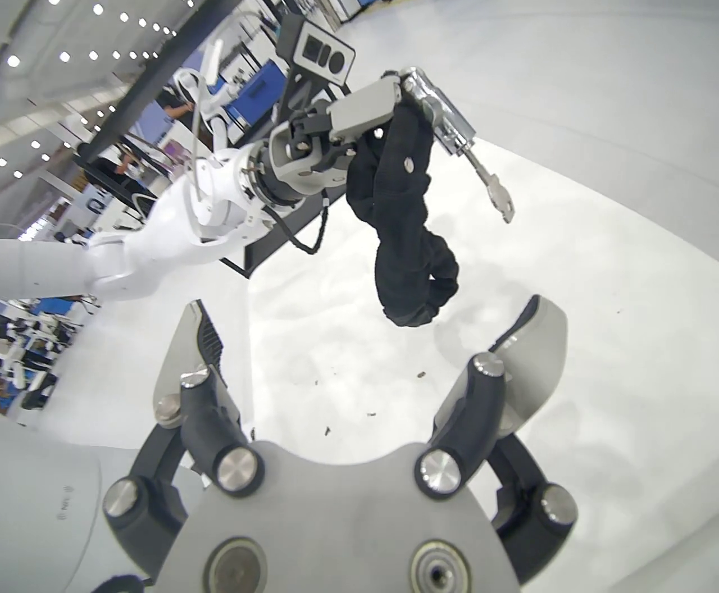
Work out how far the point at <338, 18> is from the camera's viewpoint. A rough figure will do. The point at <338, 18> sits about 4.42 meters away.
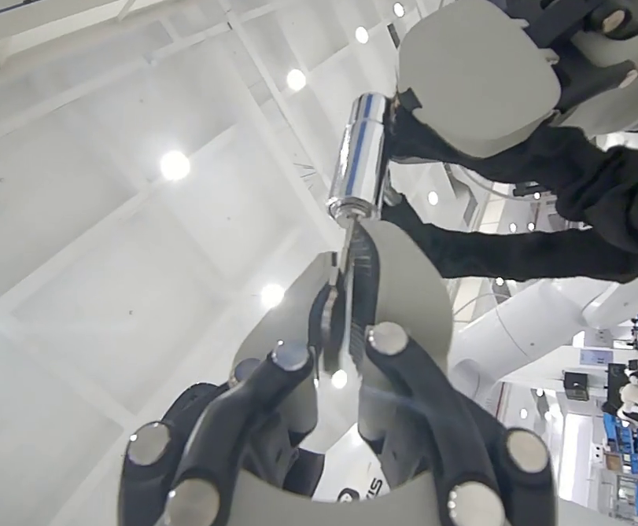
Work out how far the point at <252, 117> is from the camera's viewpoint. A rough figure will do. The point at <252, 117> sits about 3.65 meters away.
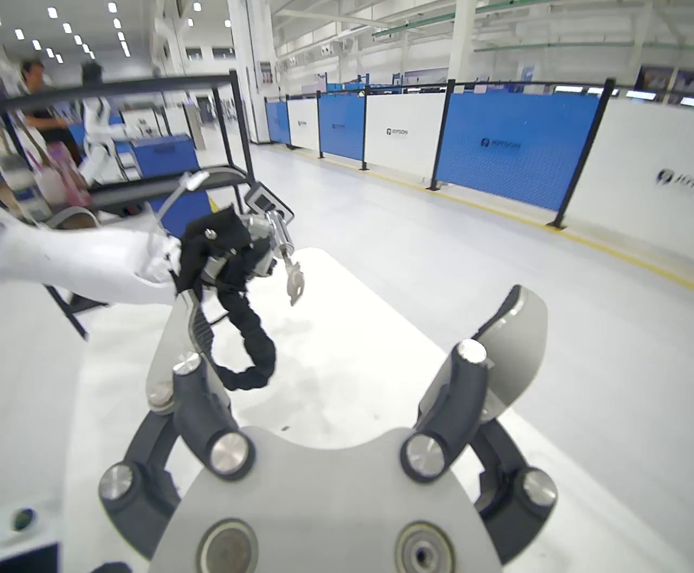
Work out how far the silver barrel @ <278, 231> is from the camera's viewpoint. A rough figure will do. The silver barrel @ <278, 231> sits about 0.23 meters away.
